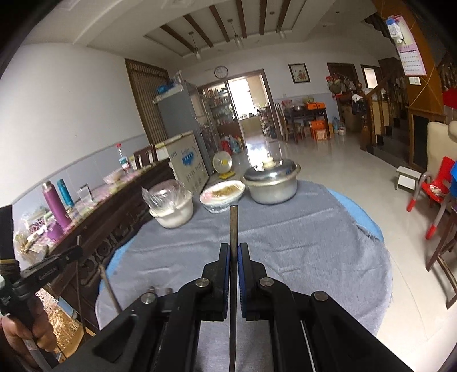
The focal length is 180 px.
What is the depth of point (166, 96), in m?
2.570
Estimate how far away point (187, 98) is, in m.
2.574
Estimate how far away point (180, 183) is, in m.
0.645
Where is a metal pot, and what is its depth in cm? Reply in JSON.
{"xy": [272, 181], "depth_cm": 53.9}
